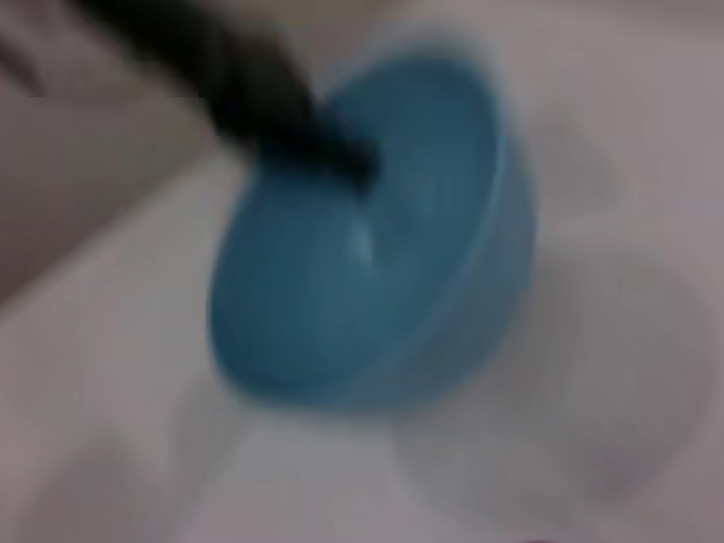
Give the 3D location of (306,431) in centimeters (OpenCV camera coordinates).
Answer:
(-3.1, 8.9, 40.6)

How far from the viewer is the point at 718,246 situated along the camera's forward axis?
14.32 inches

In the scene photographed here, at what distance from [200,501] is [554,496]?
19.6 centimetres

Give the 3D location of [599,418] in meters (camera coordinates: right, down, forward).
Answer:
(0.107, 0.067, 0.333)

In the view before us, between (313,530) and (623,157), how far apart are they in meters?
0.27

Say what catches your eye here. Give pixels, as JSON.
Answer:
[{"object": "bowl", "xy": [365, 258]}]

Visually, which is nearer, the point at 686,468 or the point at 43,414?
the point at 686,468

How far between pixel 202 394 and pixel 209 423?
2.5cm

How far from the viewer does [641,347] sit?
0.35 metres

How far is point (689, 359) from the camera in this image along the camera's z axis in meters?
0.33

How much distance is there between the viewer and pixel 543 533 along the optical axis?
12.40 inches

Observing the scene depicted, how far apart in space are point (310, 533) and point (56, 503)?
0.19m

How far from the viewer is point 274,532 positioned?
373 mm

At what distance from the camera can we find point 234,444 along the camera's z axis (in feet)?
1.39

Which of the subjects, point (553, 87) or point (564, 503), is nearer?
point (564, 503)

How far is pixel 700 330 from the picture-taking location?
1.115 feet

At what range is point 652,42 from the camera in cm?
46.9

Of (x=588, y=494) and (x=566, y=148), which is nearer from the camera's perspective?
(x=588, y=494)
